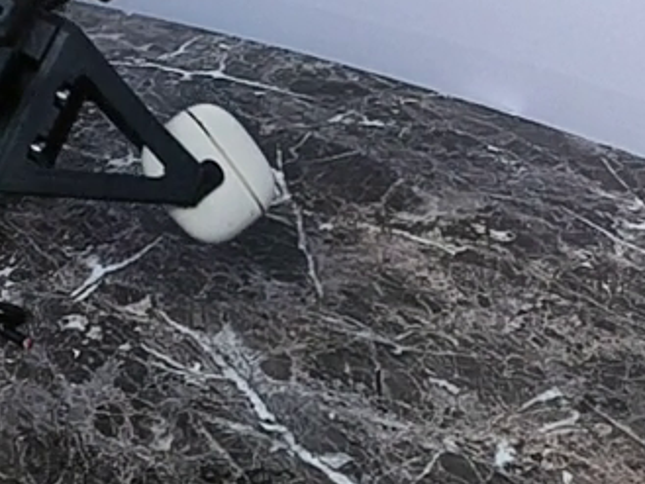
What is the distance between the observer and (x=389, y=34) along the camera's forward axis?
1.976 ft

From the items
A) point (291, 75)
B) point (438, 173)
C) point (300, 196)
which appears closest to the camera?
point (300, 196)

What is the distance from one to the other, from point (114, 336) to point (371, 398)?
0.439 feet

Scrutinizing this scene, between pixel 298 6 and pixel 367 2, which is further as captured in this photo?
pixel 298 6

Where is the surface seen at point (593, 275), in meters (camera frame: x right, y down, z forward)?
(0.162, 0.021, 0.382)

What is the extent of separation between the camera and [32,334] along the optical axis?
0.328m

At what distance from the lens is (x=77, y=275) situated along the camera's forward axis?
0.367 metres

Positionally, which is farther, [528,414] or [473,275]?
[473,275]

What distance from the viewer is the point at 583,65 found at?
51.9 cm

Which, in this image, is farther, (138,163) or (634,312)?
(138,163)

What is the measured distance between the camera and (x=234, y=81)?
0.575 metres

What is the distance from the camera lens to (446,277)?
0.379 meters

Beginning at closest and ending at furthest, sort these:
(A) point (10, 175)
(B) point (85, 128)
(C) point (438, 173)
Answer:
(A) point (10, 175) < (C) point (438, 173) < (B) point (85, 128)

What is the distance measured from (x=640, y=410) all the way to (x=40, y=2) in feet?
1.048

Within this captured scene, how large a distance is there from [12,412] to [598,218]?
374mm

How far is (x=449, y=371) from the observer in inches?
12.66

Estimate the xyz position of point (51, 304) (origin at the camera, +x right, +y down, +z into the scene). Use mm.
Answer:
(-147, 35, 346)

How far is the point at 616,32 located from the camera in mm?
489

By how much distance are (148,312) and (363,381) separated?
0.120m

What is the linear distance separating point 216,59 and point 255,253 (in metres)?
0.293

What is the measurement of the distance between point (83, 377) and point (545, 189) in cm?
32.7

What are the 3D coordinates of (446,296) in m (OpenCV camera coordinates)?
(0.068, 0.030, 0.366)

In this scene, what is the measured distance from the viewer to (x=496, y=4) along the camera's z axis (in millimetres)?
533
